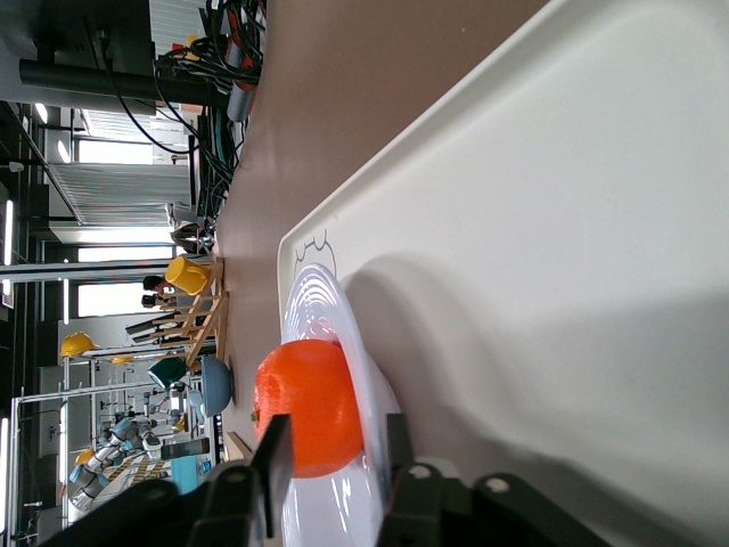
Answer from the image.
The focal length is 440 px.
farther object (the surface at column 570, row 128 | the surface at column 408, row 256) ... the surface at column 408, row 256
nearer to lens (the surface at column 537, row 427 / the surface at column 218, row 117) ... the surface at column 537, row 427
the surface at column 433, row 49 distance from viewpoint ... 19.0 cm
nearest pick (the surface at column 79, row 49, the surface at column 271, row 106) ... the surface at column 271, row 106
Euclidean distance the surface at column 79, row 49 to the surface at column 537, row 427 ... 90.4 cm
